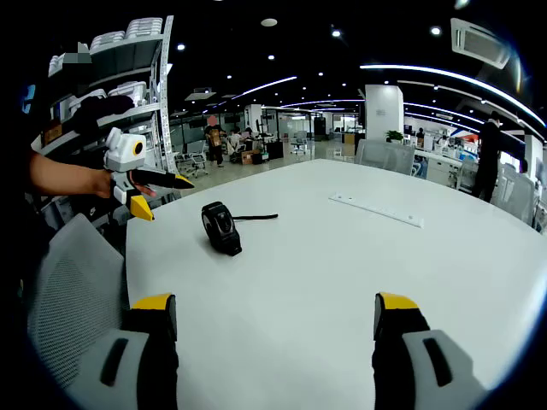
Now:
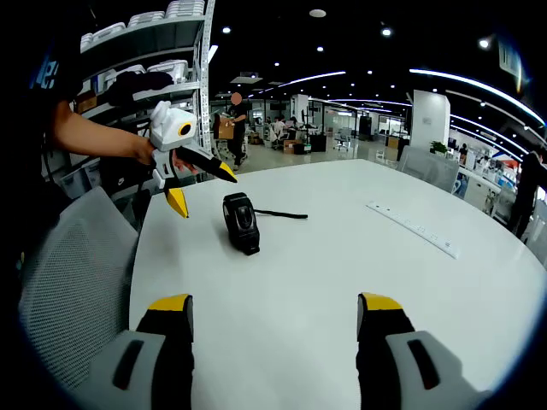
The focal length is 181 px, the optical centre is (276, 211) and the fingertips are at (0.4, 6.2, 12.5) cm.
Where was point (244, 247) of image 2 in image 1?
[228, 249]
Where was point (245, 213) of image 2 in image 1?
[225, 218]
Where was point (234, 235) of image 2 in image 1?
[216, 240]
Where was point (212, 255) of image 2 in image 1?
[197, 262]
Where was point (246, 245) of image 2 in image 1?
[229, 247]
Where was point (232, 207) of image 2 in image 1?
[211, 215]
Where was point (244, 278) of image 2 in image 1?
[231, 277]
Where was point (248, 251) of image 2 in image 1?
[232, 252]
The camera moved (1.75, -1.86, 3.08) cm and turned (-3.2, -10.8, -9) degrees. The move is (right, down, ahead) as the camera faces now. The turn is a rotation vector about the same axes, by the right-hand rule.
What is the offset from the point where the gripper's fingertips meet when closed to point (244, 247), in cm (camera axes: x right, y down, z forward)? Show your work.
In image 1: (228, 249)
Lens distortion: too large to triangulate
Estimated depth ≈ 31.4 cm
Right of the camera ≈ -5.6 cm
Down from the camera ≈ 6.4 cm
From the fingertips = (right, down, depth) − fingertips = (-5.6, 6.4, 31.4) − (0.4, 6.2, 12.5) = (-6.0, 0.2, 18.9) cm
Between the fingers? no
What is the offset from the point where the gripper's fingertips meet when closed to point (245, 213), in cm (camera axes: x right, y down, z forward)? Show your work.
In image 1: (225, 218)
Lens distortion: too large to triangulate
Estimated depth ≈ 31.3 cm
Right of the camera ≈ -5.3 cm
Down from the camera ≈ 0.5 cm
From the fingertips = (right, down, depth) − fingertips = (-5.3, 0.5, 31.3) − (0.4, 6.2, 12.5) = (-5.7, -5.7, 18.8) cm
Between the fingers? no
